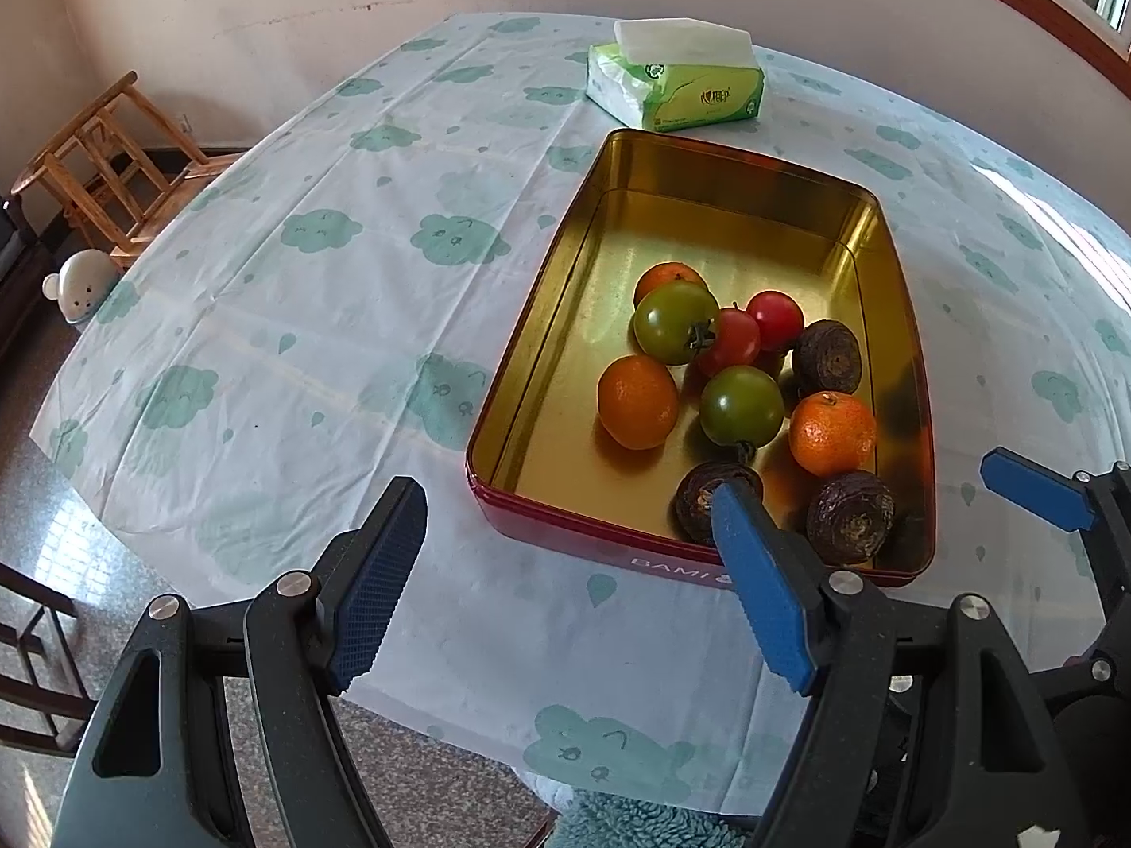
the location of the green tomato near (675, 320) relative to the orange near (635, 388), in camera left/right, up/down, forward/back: 2 centimeters to the right, 3 centimeters up and 0 centimeters back
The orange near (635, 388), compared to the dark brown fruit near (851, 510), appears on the left side in the image.
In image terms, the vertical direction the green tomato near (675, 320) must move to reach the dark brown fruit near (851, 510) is down.
